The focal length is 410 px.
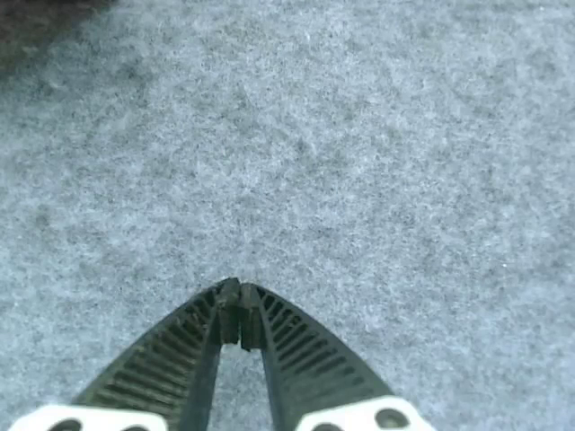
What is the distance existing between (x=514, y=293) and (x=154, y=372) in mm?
115

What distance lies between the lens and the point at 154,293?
0.141 metres

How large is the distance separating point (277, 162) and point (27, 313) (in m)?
0.101

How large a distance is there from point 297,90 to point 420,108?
44 mm

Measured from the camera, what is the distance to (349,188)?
0.471 feet

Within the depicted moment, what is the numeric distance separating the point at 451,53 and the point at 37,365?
0.182 meters

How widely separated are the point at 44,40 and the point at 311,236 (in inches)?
4.97

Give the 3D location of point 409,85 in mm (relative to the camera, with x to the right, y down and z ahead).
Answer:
(46, -44, 148)

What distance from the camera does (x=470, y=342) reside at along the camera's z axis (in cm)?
13.4

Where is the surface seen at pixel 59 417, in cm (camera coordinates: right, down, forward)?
(-3.9, 3.7, 7.2)

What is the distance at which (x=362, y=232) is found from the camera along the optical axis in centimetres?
14.1

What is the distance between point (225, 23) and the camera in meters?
0.154

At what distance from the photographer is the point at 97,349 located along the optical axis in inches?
5.49

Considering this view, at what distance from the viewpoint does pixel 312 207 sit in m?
0.143

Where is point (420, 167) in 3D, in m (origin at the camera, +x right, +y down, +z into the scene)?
(0.049, -0.014, 0.144)

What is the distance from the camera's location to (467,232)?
0.458 feet

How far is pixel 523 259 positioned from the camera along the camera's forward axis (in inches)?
5.41
